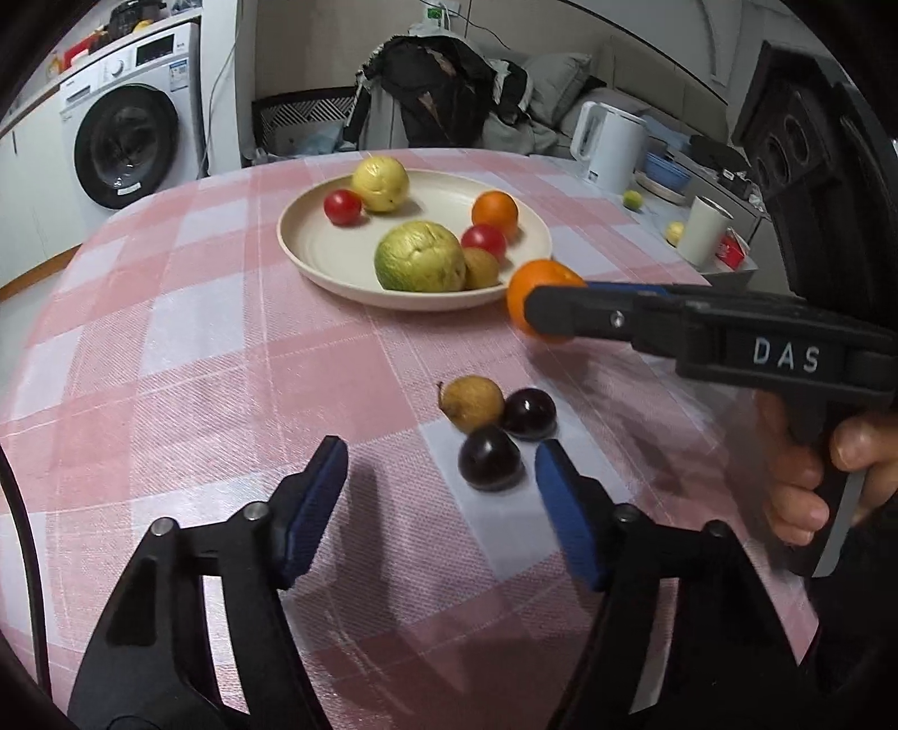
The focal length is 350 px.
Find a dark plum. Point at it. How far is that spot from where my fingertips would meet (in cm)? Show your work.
Where the fingertips would meet: pixel (438, 442), depth ~ 13.1 cm
Dark plum: pixel (490, 458), depth ~ 12.2 cm
Ahead = object depth - fingertip depth = 12.2 - 13.1 = -0.9 cm
Right of the fingertips ~ 1.9 cm
Down from the fingertips ~ 0.4 cm
Total distance = sqrt(ahead**2 + right**2 + down**2) = sqrt((-0.9)**2 + 1.9**2 + 0.4**2) = 2.1 cm
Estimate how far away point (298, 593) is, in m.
0.094
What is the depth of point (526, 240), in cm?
25.4
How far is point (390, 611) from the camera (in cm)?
9.6
